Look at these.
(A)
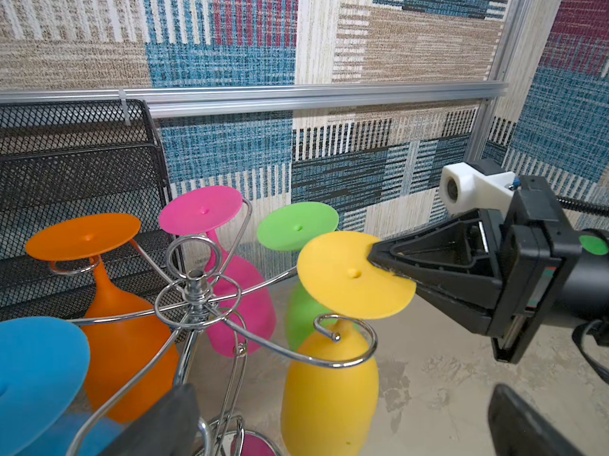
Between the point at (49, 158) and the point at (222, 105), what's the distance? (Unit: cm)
It's about 20.7 cm.
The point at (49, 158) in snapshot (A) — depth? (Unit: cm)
That's 40.6 cm.
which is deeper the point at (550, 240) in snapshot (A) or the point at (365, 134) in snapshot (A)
The point at (365, 134) in snapshot (A) is more distant.
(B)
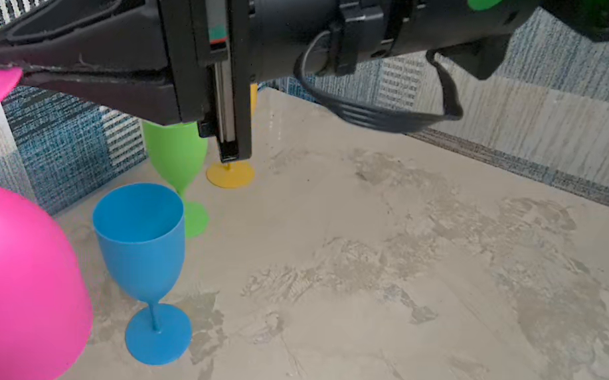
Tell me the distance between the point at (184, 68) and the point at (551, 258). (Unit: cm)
Around 59.0 cm.
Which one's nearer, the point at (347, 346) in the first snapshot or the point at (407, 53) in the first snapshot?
The point at (347, 346) in the first snapshot, it seems.
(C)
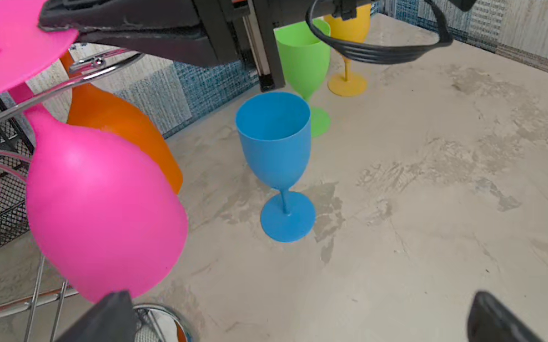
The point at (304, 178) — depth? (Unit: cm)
Approximately 56.5 cm.
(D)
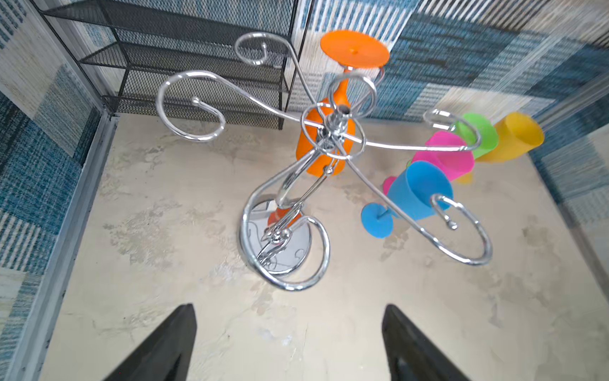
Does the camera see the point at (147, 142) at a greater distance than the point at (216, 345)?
yep
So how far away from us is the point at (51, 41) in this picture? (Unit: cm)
About 38.3 cm.
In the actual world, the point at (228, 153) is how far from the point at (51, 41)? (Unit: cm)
Roughly 36.0 cm.
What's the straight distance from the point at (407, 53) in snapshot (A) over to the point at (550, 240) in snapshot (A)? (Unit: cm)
About 58.5 cm apart.
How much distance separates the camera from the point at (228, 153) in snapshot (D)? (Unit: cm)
The point at (228, 153) in snapshot (D) sits about 52.8 cm away.
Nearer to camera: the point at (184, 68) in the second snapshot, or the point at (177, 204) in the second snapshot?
The point at (184, 68) in the second snapshot is the nearer one.
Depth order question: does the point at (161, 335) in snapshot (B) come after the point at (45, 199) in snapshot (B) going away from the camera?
nope
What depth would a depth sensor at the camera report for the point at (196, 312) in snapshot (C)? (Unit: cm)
It's about 46.4 cm away.
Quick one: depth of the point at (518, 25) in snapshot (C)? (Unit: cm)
It's about 68.5 cm away.
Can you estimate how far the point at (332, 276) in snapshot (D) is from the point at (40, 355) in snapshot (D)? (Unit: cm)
48.0 cm or so.
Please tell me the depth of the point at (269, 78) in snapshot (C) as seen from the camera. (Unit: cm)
18.7 cm, roughly.
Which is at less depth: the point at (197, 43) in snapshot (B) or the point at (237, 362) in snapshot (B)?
It looks like the point at (197, 43) in snapshot (B) is nearer.
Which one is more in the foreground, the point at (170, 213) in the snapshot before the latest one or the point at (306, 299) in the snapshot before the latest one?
Pretty sure it's the point at (170, 213) in the snapshot before the latest one.
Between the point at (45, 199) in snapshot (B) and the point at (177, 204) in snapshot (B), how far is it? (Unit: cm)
Best guess: 34.9 cm.
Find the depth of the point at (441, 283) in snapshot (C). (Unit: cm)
Close to 43.9 cm.
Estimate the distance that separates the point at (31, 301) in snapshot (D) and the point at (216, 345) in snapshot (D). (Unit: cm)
It's about 32.9 cm.
